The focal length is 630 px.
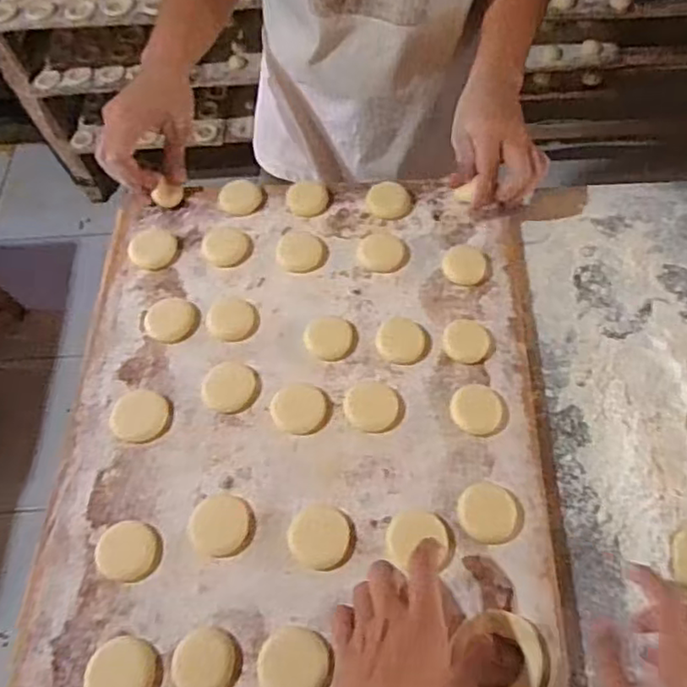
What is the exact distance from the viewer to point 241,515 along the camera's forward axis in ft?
1.80

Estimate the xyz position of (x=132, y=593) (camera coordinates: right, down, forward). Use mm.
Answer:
(-167, 200, 532)

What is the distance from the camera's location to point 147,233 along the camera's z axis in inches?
27.26

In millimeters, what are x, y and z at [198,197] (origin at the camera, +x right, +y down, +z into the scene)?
(-160, -166, 714)

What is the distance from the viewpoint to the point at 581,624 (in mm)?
509

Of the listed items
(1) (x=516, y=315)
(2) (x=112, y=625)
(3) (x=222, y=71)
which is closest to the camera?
(2) (x=112, y=625)

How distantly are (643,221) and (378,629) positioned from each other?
506mm

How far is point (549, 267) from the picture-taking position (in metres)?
0.65

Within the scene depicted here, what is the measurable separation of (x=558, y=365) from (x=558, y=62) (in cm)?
115.5

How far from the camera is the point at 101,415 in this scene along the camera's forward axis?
60.0 cm

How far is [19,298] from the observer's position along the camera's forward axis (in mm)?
1812

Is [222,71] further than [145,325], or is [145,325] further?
[222,71]

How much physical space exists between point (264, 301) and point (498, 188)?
268 millimetres

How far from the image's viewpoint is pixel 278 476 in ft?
1.85

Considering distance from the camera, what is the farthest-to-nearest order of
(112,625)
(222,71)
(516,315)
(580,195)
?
(222,71) > (580,195) > (516,315) > (112,625)

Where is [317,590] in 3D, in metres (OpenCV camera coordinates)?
(-0.019, 0.198, 0.524)

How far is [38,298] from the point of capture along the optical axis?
1821 mm

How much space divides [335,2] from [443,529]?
568 mm

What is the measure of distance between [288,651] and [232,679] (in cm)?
4.5

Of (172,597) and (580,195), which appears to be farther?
(580,195)

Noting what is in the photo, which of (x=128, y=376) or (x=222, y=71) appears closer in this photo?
(x=128, y=376)

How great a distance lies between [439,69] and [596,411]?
46.0cm

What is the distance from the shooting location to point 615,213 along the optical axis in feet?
2.22
